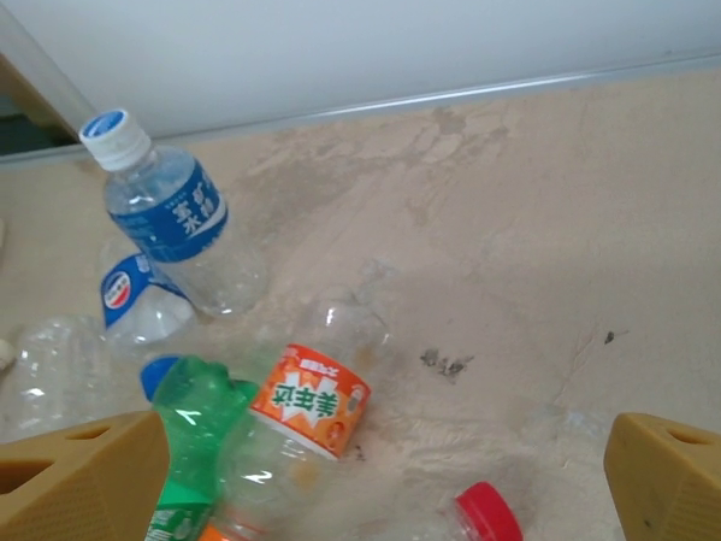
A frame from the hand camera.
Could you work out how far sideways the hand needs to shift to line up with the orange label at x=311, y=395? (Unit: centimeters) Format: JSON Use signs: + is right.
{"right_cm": -3.9}
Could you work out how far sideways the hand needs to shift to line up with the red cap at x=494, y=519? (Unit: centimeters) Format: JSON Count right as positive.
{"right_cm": 4.8}
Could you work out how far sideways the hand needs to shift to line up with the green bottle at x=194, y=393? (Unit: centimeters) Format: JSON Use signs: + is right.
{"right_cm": -11.1}
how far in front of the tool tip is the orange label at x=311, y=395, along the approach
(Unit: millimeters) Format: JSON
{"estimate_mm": 120}
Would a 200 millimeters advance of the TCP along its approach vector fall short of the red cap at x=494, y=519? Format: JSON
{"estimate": false}
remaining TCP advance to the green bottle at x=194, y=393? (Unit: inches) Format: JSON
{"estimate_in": 5.5}
